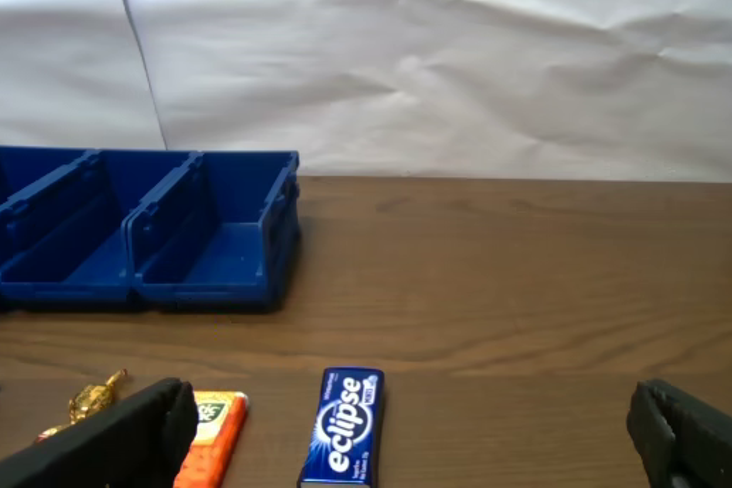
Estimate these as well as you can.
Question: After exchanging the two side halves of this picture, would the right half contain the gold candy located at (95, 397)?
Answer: yes

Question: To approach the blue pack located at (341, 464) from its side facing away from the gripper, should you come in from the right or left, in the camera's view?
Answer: left

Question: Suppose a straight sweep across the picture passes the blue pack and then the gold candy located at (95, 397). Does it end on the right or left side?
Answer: left

